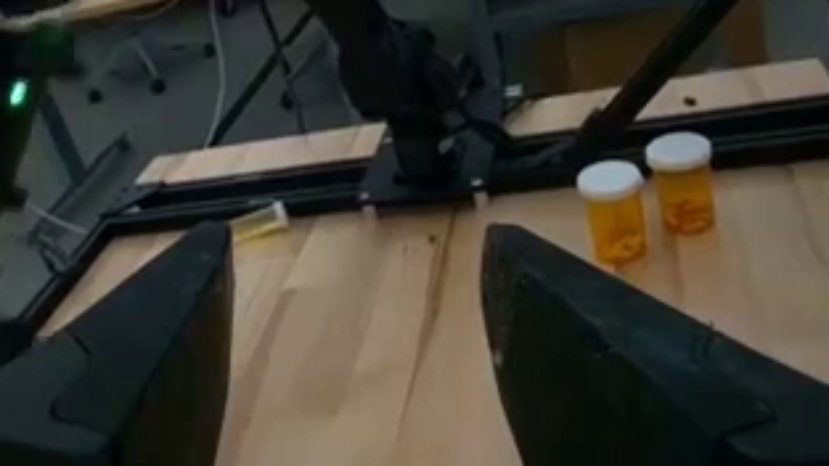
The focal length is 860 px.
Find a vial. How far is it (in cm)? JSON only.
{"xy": [676, 154], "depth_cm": 65.3}
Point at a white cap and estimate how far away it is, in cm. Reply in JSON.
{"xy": [607, 181], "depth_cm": 65.3}
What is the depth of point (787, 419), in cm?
6.1
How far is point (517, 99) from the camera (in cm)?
92.3
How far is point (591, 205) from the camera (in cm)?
65.6
